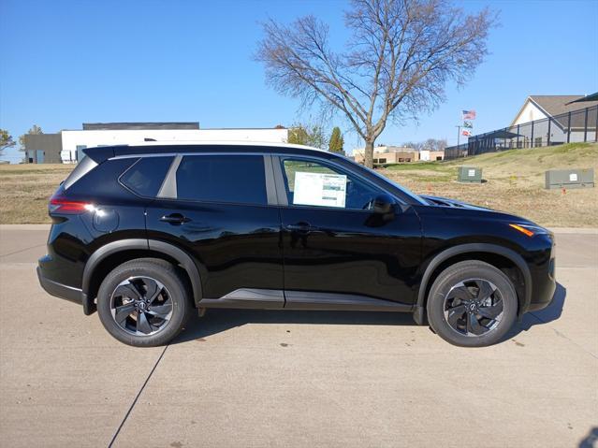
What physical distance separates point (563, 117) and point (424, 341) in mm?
36292

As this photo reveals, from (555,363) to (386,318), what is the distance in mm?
1562

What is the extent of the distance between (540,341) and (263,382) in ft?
8.76

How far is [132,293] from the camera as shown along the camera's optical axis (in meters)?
3.80

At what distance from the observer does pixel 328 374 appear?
3.45m

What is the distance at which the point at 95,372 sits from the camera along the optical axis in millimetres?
3431

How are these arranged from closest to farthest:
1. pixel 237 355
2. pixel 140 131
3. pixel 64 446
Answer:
pixel 64 446 < pixel 237 355 < pixel 140 131

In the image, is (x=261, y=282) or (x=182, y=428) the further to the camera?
(x=261, y=282)

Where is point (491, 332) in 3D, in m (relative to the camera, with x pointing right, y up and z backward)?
(1.73, -0.97, -3.94)

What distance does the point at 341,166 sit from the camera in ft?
13.0

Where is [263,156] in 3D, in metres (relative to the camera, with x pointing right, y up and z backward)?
(-0.32, 0.61, -3.98)

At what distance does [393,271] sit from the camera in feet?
12.6

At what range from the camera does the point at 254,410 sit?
9.75ft

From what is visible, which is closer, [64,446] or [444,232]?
[64,446]

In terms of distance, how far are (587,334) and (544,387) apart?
142 cm

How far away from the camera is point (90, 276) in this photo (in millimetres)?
3785

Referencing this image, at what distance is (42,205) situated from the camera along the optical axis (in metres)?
12.9

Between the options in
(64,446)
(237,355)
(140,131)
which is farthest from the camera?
(140,131)

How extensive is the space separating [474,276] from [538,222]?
8718mm

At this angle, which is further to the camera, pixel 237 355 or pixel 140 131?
pixel 140 131

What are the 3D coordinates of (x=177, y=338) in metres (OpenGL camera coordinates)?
(-1.13, -1.06, -4.09)

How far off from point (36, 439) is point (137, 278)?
4.70 feet

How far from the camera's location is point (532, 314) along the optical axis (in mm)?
4919
